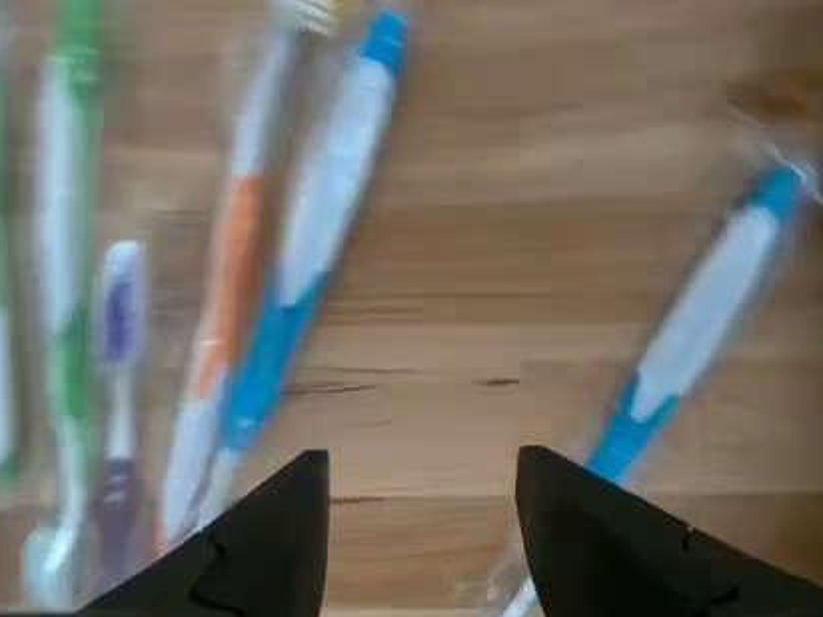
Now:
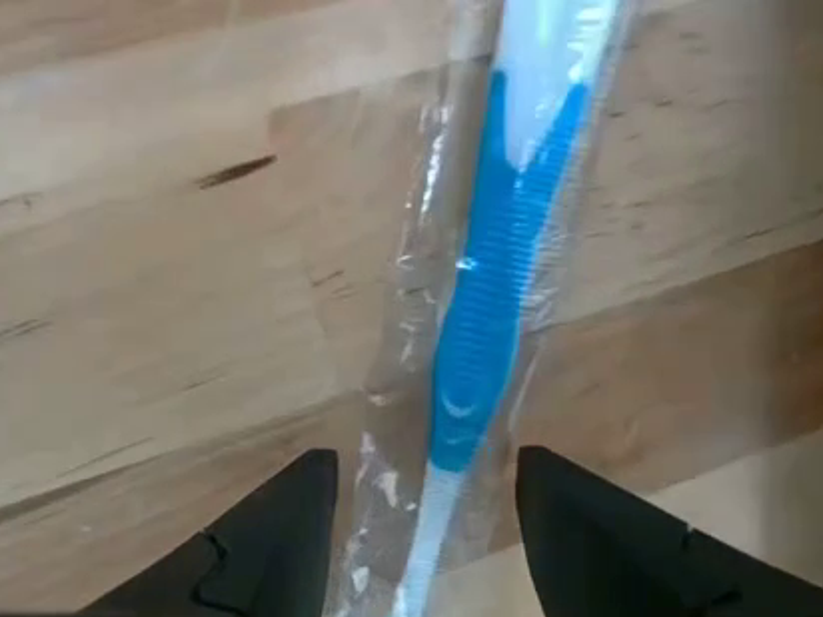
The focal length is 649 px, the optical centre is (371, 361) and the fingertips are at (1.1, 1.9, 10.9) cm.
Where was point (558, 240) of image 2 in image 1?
[651, 450]
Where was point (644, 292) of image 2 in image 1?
[696, 490]
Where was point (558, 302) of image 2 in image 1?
[642, 483]
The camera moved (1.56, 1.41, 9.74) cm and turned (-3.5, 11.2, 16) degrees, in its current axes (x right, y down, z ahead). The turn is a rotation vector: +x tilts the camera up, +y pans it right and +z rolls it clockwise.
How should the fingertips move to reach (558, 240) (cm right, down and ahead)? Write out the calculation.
In image 1: (651, 450)
Lens distortion: small
Without the rotation = (651, 450) rotated by (3.5, -11.2, -16) degrees = (519, 348)
Disparity in y = 348 - 240 = 108 px
Pixels from centre = 348 - 361 = -13 px
Depth = (focal length * move down - pixels from centre * move ahead) / disparity = (649 * 1.41 - (-13) * 9.74) / 108 = (915.09 - (-126.62)) / 108 = 1041.71 / 108 = 9.6 cm
Right of the camera = (x - centre x) * depth / focal length = (558 - 371) * 9.6 / 649 = 2.8 cm
Down from the camera = (y - centre y) * depth / focal length = (240 - 361) * 9.6 / 649 = -1.8 cm
Offset = (right, down, depth) - fingertips = (2.8, -1.8, 9.6) - (1.1, 1.9, 10.9) = (1.7, -3.7, -1.3) cm
Would the fingertips close on that exact spot? no
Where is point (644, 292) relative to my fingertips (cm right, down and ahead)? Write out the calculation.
In image 1: (696, 490)
Lens distortion: small
Without the rotation = (696, 490) rotated by (3.5, -11.2, -16) degrees = (565, 372)
Disparity in y = 372 - 292 = 80 px
Pixels from centre = 372 - 361 = 11 px
Depth = (focal length * move down - pixels from centre * move ahead) / disparity = (649 * 1.41 - 11 * 9.74) / 80 = (915.09 - 107.14) / 80 = 807.95 / 80 = 10.1 cm
Right of the camera = (x - centre x) * depth / focal length = (644 - 371) * 10.1 / 649 = 4.2 cm
Down from the camera = (y - centre y) * depth / focal length = (292 - 361) * 10.1 / 649 = -1.1 cm
Offset = (right, down, depth) - fingertips = (4.2, -1.1, 10.1) - (1.1, 1.9, 10.9) = (3.1, -3.0, -0.8) cm
Would the fingertips close on that exact spot? no
